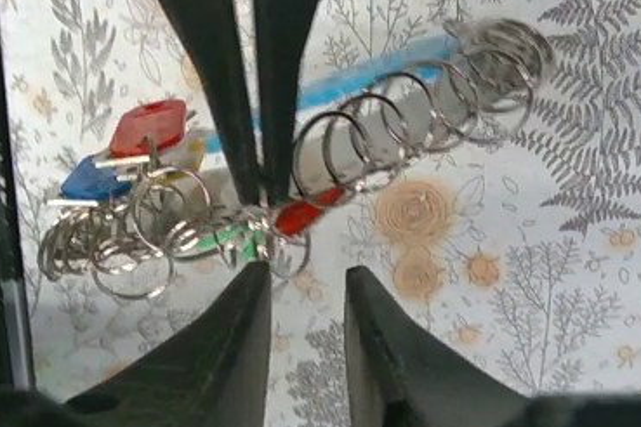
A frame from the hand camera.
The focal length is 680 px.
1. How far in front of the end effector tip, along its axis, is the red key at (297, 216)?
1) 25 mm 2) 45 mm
1
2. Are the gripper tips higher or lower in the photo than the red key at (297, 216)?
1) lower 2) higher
1
